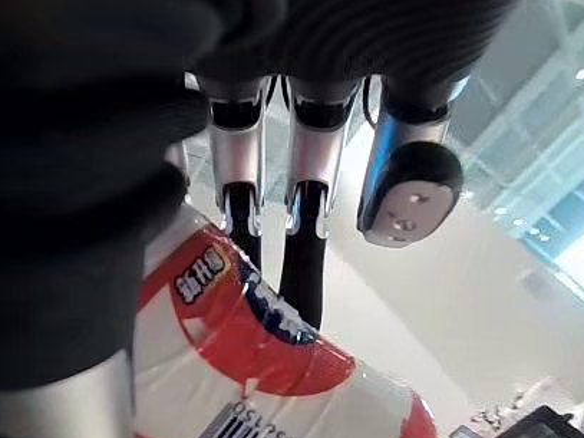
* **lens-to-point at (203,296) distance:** 9.7 cm.
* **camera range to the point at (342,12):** 8.6 cm.
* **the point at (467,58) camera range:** 10.1 cm.
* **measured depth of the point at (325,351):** 10.5 cm.
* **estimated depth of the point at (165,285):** 9.5 cm.
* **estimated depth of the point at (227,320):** 9.7 cm.
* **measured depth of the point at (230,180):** 16.1 cm.
